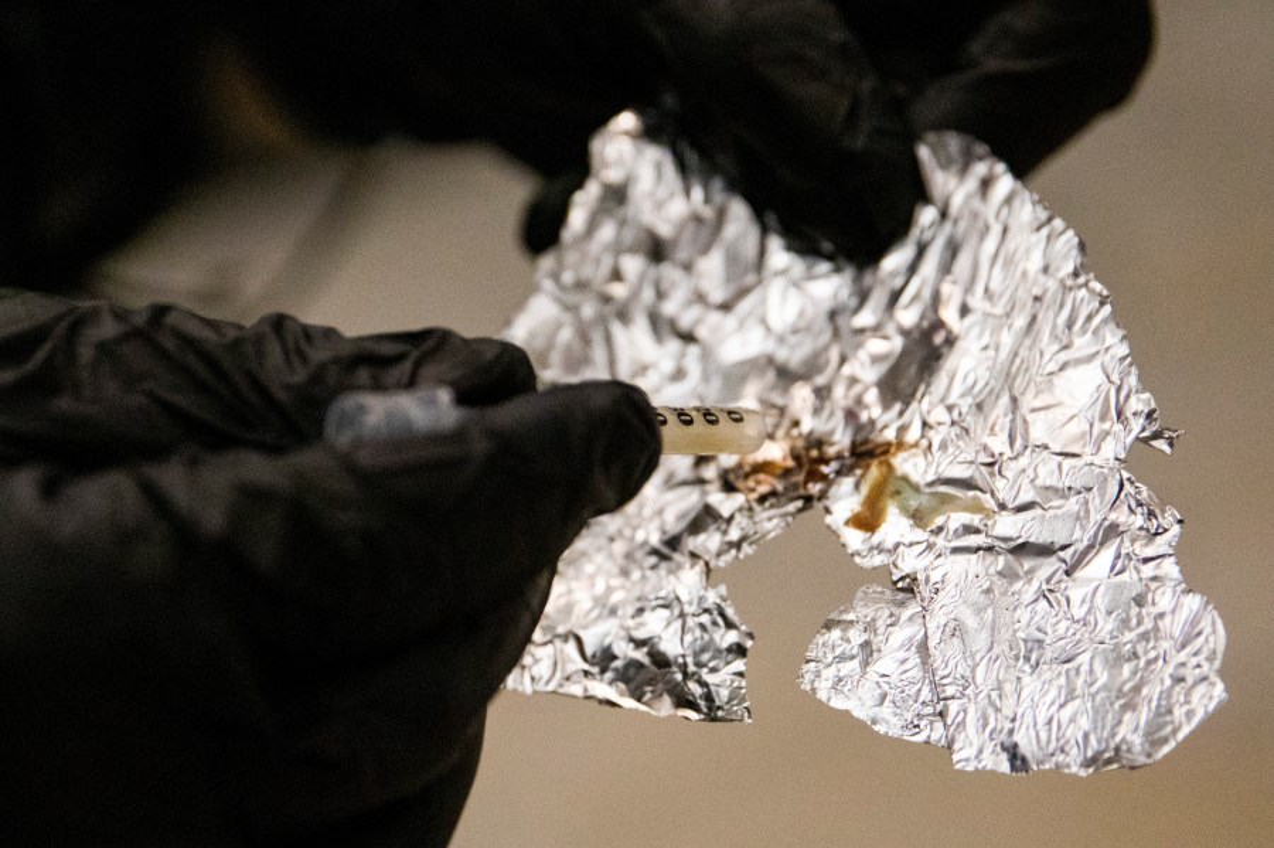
check: width of the crumpled aluminum foil < 20 cm? Reply YES or NO. -> YES.
